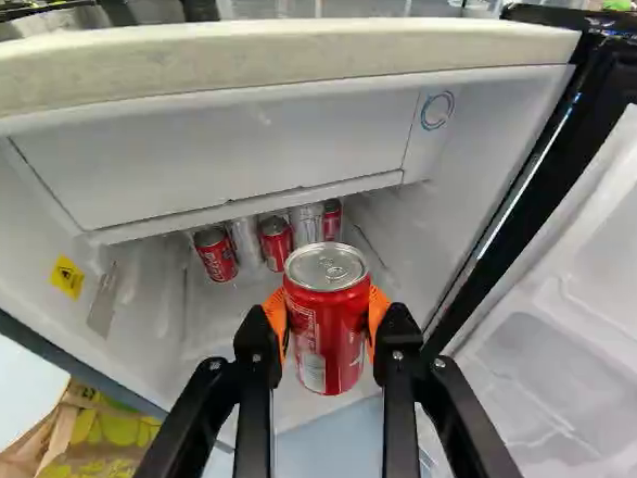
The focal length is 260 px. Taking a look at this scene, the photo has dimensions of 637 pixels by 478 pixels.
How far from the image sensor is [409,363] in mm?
121

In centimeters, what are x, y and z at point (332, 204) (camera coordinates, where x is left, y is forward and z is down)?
(-2.8, 49.8, -6.4)

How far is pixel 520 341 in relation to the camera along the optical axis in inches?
9.70

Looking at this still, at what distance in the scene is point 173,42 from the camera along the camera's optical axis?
0.116m

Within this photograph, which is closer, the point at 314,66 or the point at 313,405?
the point at 314,66

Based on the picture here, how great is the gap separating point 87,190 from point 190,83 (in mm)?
130

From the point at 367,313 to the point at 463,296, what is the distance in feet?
0.770

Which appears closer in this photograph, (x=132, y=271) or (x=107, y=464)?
(x=132, y=271)

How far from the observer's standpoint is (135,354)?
0.272 meters

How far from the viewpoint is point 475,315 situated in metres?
0.326

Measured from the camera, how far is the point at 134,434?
0.536 m

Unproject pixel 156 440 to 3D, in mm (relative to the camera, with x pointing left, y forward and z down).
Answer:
(57, 88, 72)

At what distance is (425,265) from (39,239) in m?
0.412

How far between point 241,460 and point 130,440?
2.245 feet

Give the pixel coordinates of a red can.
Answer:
(327, 339)

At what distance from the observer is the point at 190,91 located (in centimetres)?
13.1

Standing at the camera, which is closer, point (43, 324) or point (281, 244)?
point (43, 324)

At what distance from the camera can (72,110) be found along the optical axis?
12.1 centimetres
